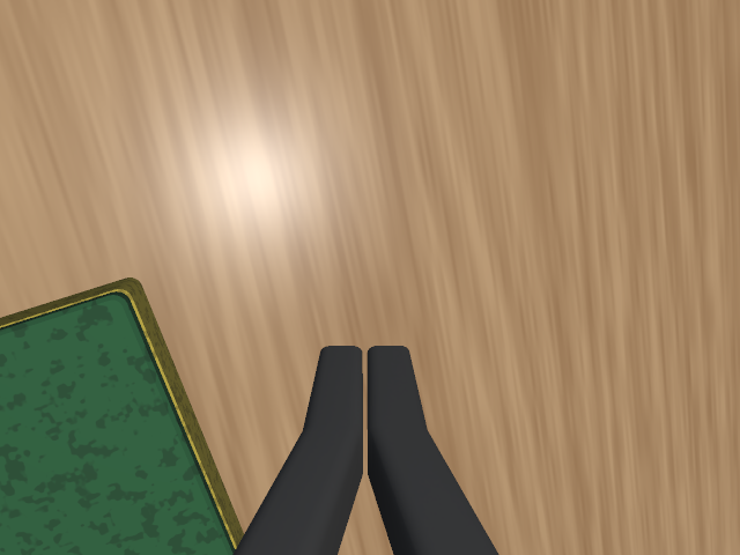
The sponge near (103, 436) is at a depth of 0.123 metres.
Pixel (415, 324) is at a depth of 0.171 metres.
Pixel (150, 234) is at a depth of 0.143 metres.
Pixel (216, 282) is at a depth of 0.150 metres.
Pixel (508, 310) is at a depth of 0.180 metres.
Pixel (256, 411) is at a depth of 0.161 metres.
